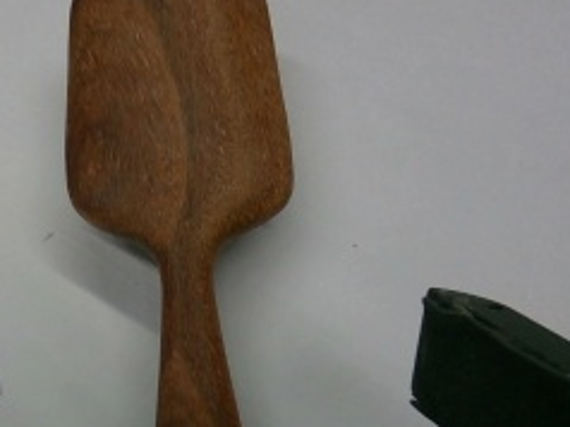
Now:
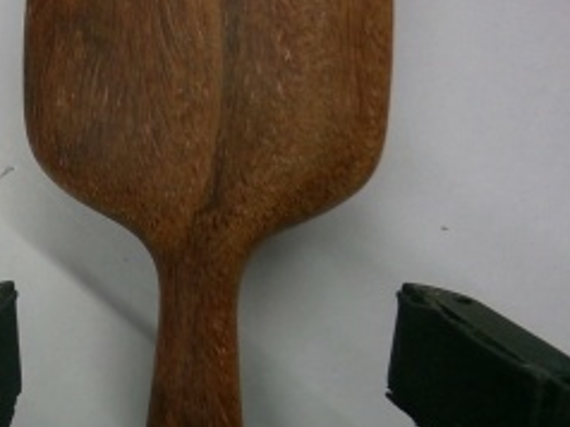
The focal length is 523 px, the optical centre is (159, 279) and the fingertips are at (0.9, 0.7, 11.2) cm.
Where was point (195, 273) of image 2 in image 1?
[182, 258]
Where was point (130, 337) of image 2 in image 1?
[141, 334]
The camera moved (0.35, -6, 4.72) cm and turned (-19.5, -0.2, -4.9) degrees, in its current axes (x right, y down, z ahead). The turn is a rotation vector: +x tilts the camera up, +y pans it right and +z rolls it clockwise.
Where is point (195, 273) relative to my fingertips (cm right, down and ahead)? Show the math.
In image 1: (182, 258)
Lens distortion: small
Corrected for the turn = (182, 258) rotated by (19.5, 0.2, 4.9) degrees = (196, 72)
Shift in y = 72 - 273 = -201 px
Pixels from centre = 72 - 279 = -207 px
Depth = (focal length × move down - pixels from centre × move ahead) / shift = (523 × (-6) - (-207) × 4.72) / (-201) = (-3138 - (-977.04)) / (-201) = -2160.96 / (-201) = 10.8 cm
Right of the camera = (x - centre x) × depth / focal length = (195 - 159) × 10.8 / 523 = 0.7 cm
Down from the camera = (y - centre y) × depth / focal length = (273 - 279) × 10.8 / 523 = -0.1 cm
Offset = (right, down, depth) - fingertips = (0.7, -0.1, 10.8) - (0.9, 0.7, 11.2) = (-0.2, -0.8, -0.4) cm
Would closing now pinch that exact spot? yes
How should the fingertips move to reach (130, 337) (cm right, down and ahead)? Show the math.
In image 1: (141, 334)
Lens distortion: small
Corrected for the turn = (141, 334) rotated by (19.5, 0.2, 4.9) degrees = (146, 152)
Shift in y = 152 - 337 = -185 px
Pixels from centre = 152 - 279 = -127 px
Depth = (focal length × move down - pixels from centre × move ahead) / shift = (523 × (-6) - (-127) × 4.72) / (-185) = (-3138 - (-599.44)) / (-185) = -2538.56 / (-185) = 13.7 cm
Right of the camera = (x - centre x) × depth / focal length = (130 - 159) × 13.7 / 523 = -0.8 cm
Down from the camera = (y - centre y) × depth / focal length = (337 - 279) × 13.7 / 523 = 1.5 cm
Offset = (right, down, depth) - fingertips = (-0.8, 1.5, 13.7) - (0.9, 0.7, 11.2) = (-1.7, 0.8, 2.5) cm
Would closing now pinch that exact spot? no
